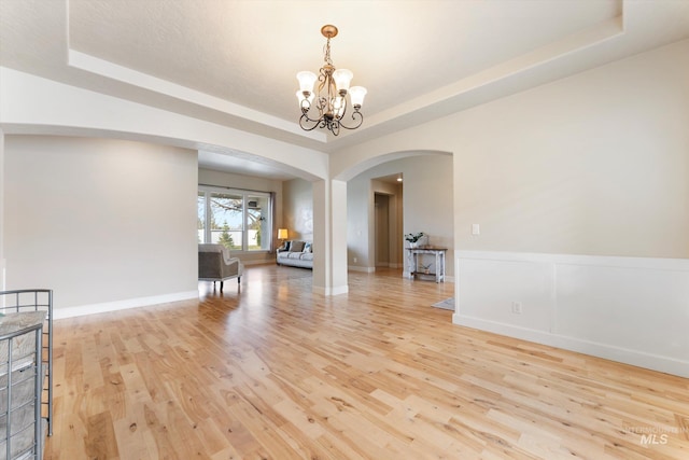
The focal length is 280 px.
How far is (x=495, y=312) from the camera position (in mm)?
3201

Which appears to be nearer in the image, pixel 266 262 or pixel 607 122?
pixel 607 122

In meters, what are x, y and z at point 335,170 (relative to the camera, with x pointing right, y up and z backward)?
(-0.16, 1.07, -5.11)

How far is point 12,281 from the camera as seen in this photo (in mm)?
3615

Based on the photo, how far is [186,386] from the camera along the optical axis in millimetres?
2145

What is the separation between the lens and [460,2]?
1997mm

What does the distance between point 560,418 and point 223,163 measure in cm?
861

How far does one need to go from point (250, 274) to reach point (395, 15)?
7253 millimetres

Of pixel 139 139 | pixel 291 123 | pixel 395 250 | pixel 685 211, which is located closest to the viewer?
pixel 685 211

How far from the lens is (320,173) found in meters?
5.11

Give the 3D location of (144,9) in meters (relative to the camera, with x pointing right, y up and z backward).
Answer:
(-1.42, 1.57, -2.02)

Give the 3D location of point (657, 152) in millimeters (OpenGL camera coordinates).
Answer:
(2558, 634, -2318)

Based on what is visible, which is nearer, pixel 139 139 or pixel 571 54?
pixel 571 54

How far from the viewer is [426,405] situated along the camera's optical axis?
6.17 feet

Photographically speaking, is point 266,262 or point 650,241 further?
point 266,262

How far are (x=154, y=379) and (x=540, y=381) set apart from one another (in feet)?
9.86

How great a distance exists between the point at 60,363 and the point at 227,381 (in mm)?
1640

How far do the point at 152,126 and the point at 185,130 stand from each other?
0.35 metres

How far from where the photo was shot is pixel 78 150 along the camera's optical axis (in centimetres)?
404

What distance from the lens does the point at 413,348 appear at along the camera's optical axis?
2807 mm

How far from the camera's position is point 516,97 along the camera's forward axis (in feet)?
9.93

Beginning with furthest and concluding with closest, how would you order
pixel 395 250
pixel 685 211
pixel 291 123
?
1. pixel 395 250
2. pixel 291 123
3. pixel 685 211

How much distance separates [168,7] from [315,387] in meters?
2.94
